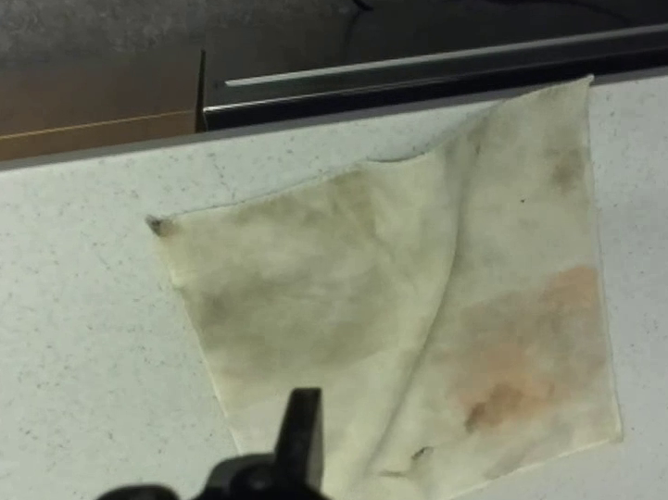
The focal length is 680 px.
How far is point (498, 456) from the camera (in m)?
0.53
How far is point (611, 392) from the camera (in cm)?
52.1
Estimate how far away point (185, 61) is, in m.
0.93
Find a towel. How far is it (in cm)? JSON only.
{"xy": [369, 293], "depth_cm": 44.4}
